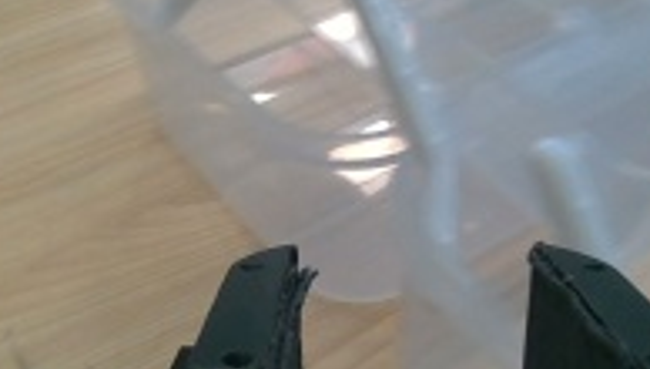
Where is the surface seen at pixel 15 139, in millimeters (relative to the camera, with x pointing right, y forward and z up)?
(-146, 349, 21)

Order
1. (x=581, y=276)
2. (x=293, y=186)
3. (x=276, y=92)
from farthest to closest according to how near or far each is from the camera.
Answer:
(x=276, y=92) > (x=293, y=186) > (x=581, y=276)

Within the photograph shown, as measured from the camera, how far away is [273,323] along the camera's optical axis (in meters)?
0.08

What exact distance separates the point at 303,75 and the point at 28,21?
6.46 inches

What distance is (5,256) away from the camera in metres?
0.30

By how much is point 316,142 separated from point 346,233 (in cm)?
5.4

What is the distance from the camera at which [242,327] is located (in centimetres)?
8.1

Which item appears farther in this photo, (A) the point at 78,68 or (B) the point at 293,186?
(A) the point at 78,68

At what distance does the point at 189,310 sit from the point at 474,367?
11.0 cm

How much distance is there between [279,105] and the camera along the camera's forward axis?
1.193 ft

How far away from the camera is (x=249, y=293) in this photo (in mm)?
89

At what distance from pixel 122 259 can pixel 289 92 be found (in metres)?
0.12

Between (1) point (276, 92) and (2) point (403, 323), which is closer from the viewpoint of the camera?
(2) point (403, 323)

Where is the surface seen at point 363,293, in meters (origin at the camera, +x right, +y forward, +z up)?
(0.015, 0.283, -0.043)

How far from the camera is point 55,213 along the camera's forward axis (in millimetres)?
314

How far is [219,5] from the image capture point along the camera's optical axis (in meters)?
0.42

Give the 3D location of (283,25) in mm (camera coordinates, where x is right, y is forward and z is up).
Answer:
(-23, 412, 86)

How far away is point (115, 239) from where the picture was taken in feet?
1.00

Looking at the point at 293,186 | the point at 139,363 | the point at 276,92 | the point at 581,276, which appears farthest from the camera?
the point at 276,92

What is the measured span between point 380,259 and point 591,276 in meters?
0.20

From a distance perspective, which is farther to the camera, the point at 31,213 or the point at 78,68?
the point at 78,68

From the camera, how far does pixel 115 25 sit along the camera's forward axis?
0.42 metres

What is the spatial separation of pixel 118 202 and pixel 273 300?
246mm
